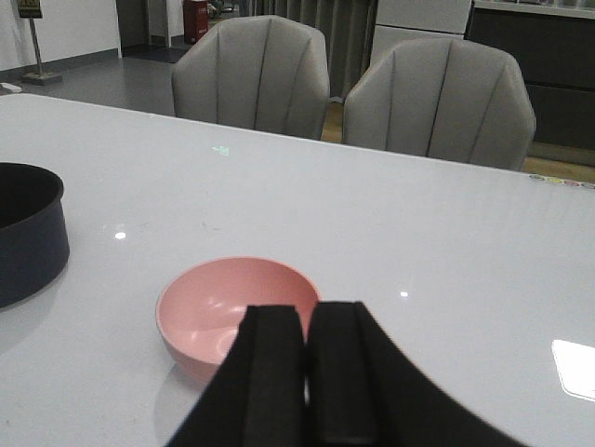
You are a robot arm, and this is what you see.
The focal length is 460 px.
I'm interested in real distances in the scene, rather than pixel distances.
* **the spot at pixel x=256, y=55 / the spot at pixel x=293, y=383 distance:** 1415 millimeters
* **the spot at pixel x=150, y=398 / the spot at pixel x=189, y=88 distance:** 1150 millimeters
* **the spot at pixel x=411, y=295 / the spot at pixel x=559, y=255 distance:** 233 millimeters
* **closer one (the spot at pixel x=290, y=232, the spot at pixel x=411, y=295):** the spot at pixel x=411, y=295
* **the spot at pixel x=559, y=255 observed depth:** 586 millimeters
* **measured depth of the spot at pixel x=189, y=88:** 1366 millimeters
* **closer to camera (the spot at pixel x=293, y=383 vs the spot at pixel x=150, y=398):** the spot at pixel x=293, y=383
